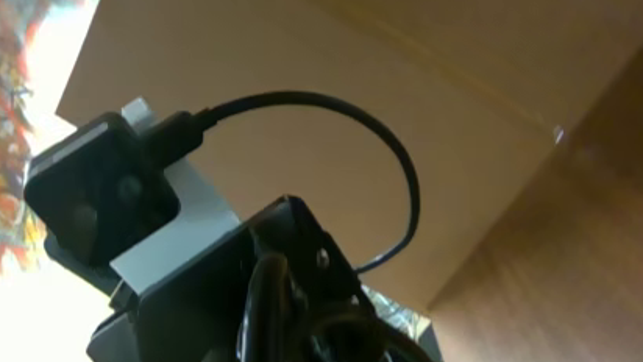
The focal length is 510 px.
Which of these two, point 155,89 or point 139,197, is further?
point 155,89

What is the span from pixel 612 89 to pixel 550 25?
137 mm

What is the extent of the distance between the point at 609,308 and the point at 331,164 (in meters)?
0.444

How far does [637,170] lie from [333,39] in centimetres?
45.1

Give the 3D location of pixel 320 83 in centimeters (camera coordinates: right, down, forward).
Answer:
(-0.4, -15.8, 83.5)

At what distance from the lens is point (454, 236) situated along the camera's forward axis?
92.6 centimetres

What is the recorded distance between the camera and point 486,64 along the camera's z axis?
827 mm

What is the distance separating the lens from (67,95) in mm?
834

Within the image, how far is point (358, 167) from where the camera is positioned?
0.884 metres

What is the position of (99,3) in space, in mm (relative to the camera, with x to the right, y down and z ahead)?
(-361, -288, 788)

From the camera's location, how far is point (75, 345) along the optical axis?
263.2 cm

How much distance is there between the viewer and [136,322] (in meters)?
0.168

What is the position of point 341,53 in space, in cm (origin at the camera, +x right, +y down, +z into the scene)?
(2.8, -20.2, 82.0)

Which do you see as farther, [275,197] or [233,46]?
[275,197]

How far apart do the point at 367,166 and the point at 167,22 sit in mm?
407

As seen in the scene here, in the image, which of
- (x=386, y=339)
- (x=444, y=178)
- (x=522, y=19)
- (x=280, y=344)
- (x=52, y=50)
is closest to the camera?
(x=280, y=344)

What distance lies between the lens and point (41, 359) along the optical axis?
8.630 ft

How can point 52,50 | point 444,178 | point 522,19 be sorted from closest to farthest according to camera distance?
point 522,19 → point 444,178 → point 52,50

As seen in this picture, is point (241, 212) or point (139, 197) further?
point (241, 212)

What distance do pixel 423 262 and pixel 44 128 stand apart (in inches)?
80.86

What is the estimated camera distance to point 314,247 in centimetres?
18.5

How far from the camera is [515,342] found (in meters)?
0.717

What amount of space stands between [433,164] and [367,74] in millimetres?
190
